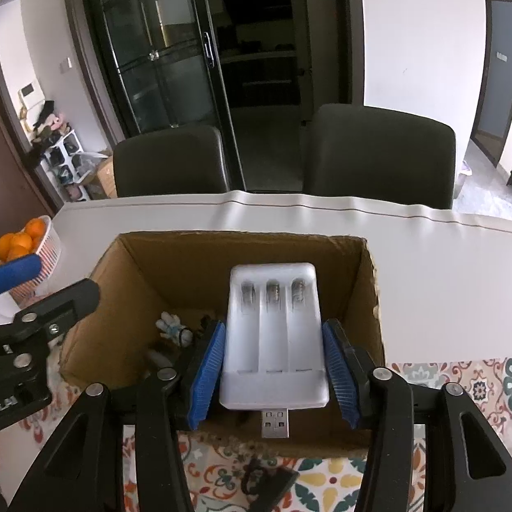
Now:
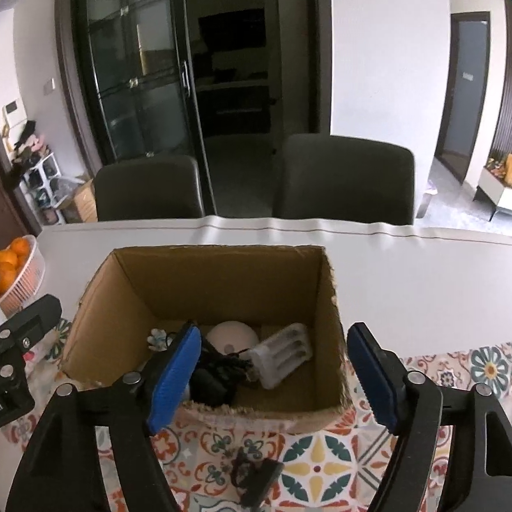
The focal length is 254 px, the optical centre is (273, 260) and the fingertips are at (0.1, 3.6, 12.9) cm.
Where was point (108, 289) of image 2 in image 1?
[112, 277]
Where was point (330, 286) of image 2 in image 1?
[372, 292]
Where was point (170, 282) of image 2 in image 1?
[181, 270]
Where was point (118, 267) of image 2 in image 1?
[124, 253]
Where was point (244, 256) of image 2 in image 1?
[268, 245]
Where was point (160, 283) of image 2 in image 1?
[171, 270]
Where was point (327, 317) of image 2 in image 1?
[365, 326]
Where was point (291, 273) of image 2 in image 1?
[323, 267]
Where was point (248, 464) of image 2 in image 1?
[261, 470]
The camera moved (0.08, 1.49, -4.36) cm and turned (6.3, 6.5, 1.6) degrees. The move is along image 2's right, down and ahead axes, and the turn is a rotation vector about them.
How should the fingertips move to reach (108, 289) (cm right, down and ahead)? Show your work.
In image 1: (112, 277)
Lens distortion: too large to triangulate
Estimated depth ≈ 23.6 cm
Right of the camera ≈ -18.2 cm
Down from the camera ≈ 3.2 cm
From the fingertips = (right, down, depth) − fingertips = (-18.2, 3.2, 23.6) − (0.1, 3.6, 12.9) = (-18.3, -0.4, 10.7) cm
Between the fingers? no
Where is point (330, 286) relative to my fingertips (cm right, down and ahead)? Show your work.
In image 1: (372, 292)
Lens distortion: small
With the camera's turn undone = (372, 292) rotated by (-6.3, -6.5, -1.6) degrees = (343, 317)
Shift in y = 317 − 286 = 31 px
Pixels from centre = 317 − 260 = 57 px
Depth = (focal length × move down − pixels from centre × move ahead) ÷ shift = (254 × 1.49 − 57 × (-4.36)) ÷ 31 = (378.46 − (-248.52)) ÷ 31 = 626.98 ÷ 31 = 20.2 cm
Right of the camera ≈ 4.7 cm
Down from the camera ≈ 2.1 cm
From the fingertips = (right, down, depth) − fingertips = (4.7, 2.1, 20.2) − (0.1, 3.6, 12.9) = (4.6, -1.5, 7.3) cm
Between the fingers? no
